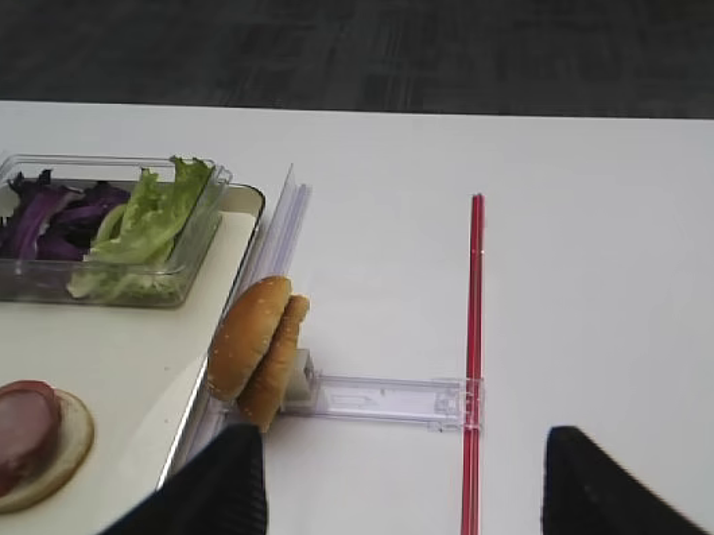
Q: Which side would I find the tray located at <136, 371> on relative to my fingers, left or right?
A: left
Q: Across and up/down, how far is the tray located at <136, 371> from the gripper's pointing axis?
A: left: 19.0cm, down: 15.1cm
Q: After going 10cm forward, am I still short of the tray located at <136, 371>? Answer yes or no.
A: yes
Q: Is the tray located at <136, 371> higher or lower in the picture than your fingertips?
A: higher
